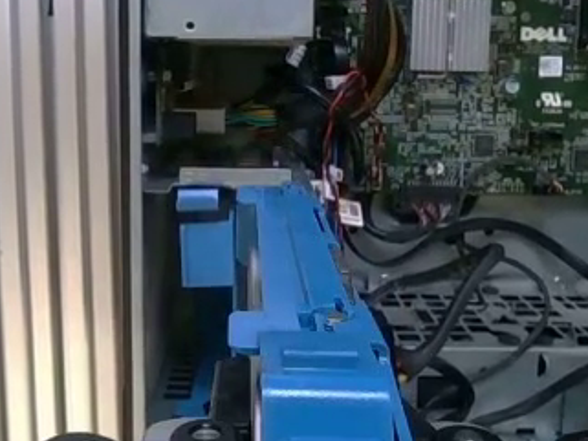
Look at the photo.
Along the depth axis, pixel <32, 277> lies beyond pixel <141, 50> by 17.3 centimetres.
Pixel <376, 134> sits 41.6 centimetres from the camera.
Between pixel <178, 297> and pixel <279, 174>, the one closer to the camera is pixel <279, 174>.
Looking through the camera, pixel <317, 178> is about 36.8 centimetres away.
